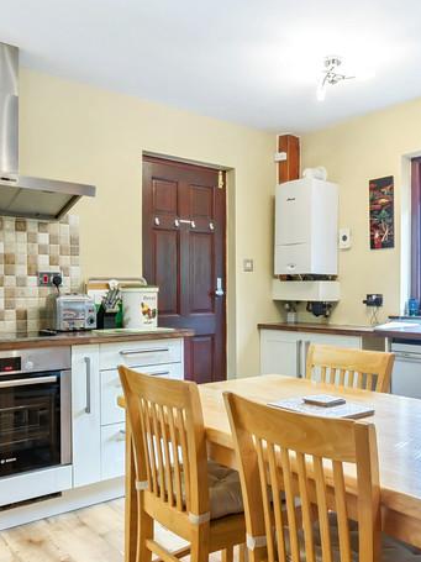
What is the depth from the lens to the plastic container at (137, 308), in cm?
335.5
